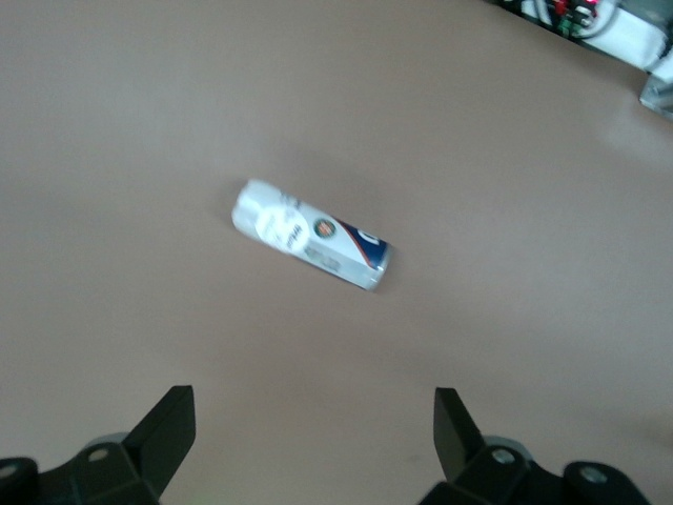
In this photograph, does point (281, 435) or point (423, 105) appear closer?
point (423, 105)

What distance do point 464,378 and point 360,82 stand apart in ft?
1.587

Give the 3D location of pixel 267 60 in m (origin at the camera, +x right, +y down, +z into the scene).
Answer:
(-0.102, -0.279, 0.575)

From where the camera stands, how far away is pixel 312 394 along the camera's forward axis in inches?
25.43

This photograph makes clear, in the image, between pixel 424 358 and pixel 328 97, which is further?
pixel 424 358

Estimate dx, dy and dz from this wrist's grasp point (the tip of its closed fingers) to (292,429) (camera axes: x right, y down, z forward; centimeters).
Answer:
(-6.5, 21.5, 48.8)

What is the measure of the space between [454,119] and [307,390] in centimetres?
47.2

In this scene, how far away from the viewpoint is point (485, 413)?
2.185 feet

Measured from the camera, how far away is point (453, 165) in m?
0.609

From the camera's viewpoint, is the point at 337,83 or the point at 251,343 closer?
the point at 337,83

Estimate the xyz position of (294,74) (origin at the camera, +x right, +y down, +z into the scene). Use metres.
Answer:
(-0.064, -0.261, 0.580)

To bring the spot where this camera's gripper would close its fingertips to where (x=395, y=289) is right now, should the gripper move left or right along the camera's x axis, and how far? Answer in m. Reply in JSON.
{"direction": "right", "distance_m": 0.097}

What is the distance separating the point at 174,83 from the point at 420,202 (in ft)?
1.290

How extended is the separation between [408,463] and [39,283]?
64.0 centimetres

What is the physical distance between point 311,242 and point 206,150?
0.211 m

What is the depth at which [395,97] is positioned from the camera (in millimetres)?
591

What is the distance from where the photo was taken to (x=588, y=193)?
0.625 m

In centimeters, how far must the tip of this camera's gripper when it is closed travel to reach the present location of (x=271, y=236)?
39.6

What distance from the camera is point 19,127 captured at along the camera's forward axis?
0.569 metres

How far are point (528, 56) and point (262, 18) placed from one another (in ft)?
1.273

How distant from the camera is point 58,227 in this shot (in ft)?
1.939

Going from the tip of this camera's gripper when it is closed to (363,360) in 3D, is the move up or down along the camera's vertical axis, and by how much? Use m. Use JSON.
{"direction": "down", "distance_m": 0.100}

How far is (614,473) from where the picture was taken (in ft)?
0.314

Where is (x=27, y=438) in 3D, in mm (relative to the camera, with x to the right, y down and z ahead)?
(-488, 283, 633)

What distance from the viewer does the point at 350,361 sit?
64.2 cm
